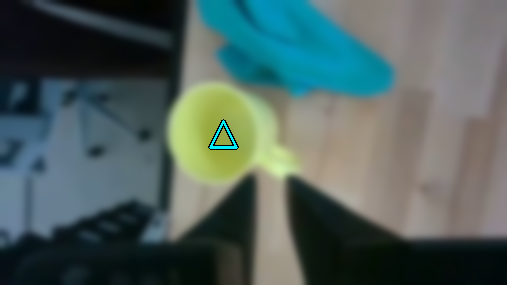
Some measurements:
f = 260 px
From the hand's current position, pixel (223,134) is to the left.
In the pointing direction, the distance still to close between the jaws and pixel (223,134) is 18.2 centimeters.
